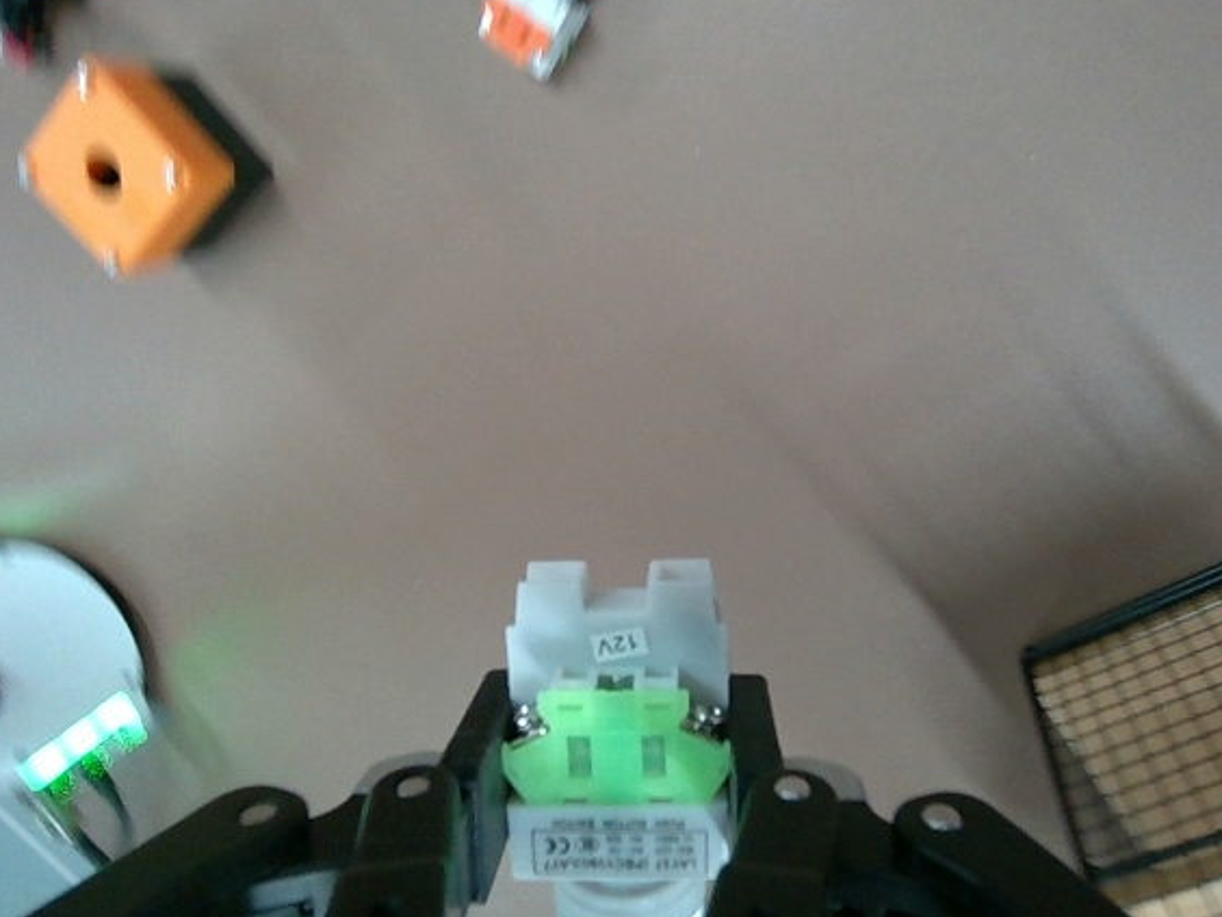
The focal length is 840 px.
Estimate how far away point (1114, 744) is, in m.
0.40
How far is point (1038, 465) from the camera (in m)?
0.43
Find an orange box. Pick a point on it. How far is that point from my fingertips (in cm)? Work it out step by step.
Where the fingertips would meet: at (623, 749), depth ≈ 16.4 cm
Orange box: at (122, 163), depth ≈ 41.1 cm
Ahead = object depth - fingertip depth = 41.1 - 16.4 = 24.7 cm
Right of the fingertips ≈ -26.4 cm
Down from the fingertips ≈ -19.5 cm
Straight-line distance = √(ahead² + right² + down²) = √(24.7² + (-26.4)² + (-19.5)²) = 41.1 cm
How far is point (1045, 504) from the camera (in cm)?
43.7
